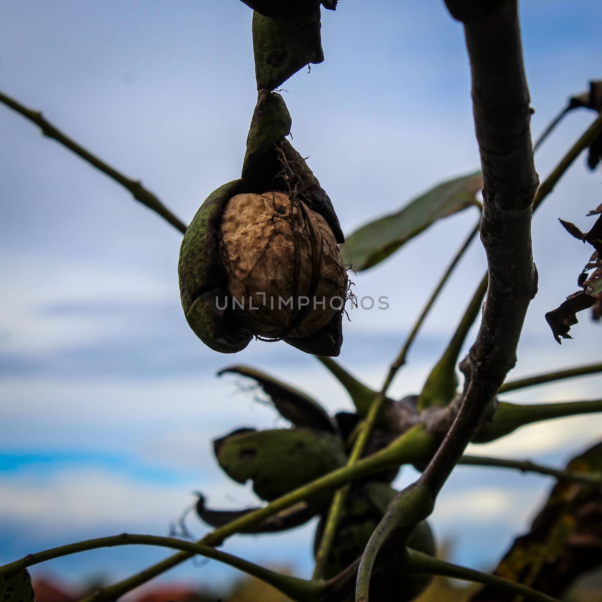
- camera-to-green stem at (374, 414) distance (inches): 13.9
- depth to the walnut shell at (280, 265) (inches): 9.7
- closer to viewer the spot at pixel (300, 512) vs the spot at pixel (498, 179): spot at pixel (498, 179)
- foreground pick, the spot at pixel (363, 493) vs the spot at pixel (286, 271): spot at pixel (286, 271)
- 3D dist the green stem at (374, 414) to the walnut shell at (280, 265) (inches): 4.7
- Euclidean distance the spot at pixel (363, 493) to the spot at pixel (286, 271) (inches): 5.1
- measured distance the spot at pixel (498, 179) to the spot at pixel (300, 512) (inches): 7.0
